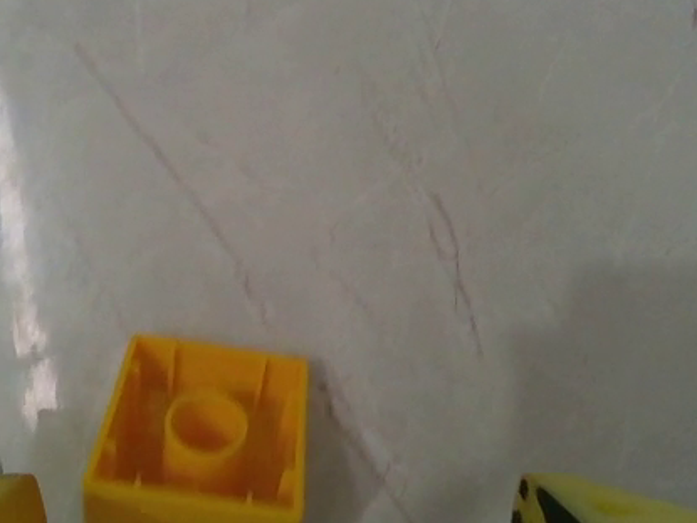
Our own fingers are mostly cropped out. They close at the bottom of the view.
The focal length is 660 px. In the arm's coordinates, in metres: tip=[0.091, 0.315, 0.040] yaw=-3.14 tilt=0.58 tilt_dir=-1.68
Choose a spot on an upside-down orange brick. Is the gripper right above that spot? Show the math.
Upside-down orange brick: at (195, 493)
Where the gripper would land: (276, 502)
Gap right in the picture: about -0.012 m
Gap up in the picture: about 0.000 m
Picture right, in the arm's axes = (cos(yaw), sin(yaw)) = (cos(-3.14), sin(-3.14)) = (-1.000, -0.002)
Picture up, in the arm's axes = (-sin(yaw), cos(yaw)) = (0.002, -1.000)
Move = gap right * picture right + gap up * picture up = -0.012 * (-1.000, -0.002) + 0.000 * (0.002, -1.000) = (0.012, 0.000) m
Goal = tip + move = (0.091, 0.315) + (0.012, 0.000) = (0.103, 0.315) m
Distance to move = sqrt(0.012^2 + 0.000^2) = 0.012 m
Lined up (within 0.02 m)? 0.012 < 0.02, so yes
